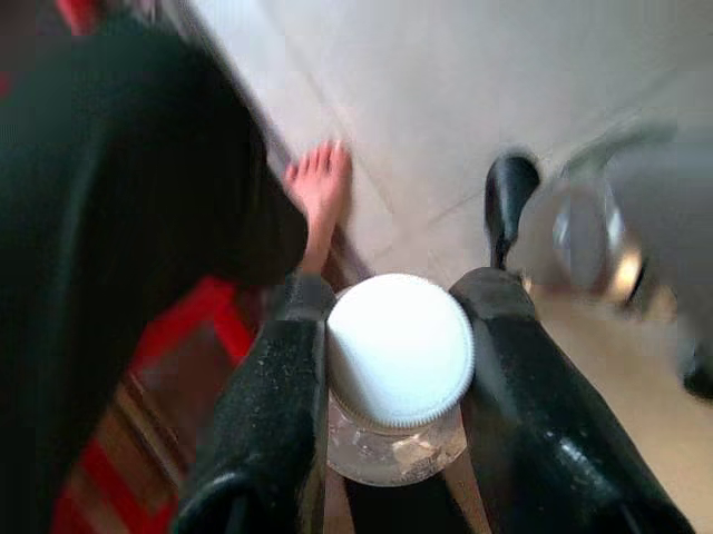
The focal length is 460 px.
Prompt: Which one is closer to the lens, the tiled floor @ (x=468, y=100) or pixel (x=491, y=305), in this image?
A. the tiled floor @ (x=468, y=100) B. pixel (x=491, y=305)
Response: B. pixel (x=491, y=305)

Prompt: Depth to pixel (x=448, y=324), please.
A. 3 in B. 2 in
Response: A. 3 in

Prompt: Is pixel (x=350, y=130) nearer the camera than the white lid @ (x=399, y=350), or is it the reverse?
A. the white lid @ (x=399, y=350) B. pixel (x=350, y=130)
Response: A. the white lid @ (x=399, y=350)

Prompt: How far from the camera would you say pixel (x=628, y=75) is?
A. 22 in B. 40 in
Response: A. 22 in

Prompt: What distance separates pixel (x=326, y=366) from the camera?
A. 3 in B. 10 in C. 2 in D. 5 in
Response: A. 3 in

